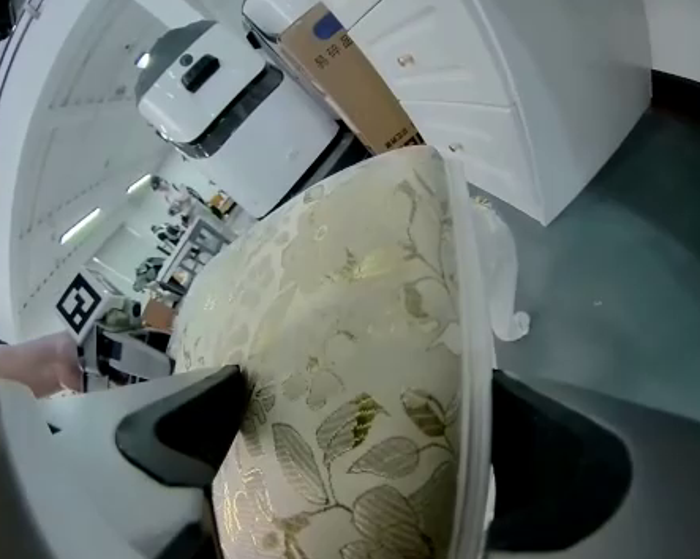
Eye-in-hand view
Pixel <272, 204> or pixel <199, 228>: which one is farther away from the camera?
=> Pixel <199, 228>
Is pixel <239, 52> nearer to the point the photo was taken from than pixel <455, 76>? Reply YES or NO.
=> NO
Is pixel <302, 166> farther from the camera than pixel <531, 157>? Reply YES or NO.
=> YES
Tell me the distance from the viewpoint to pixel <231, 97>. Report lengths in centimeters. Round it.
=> 70 centimeters
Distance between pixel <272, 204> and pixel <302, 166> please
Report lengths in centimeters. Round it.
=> 21 centimeters
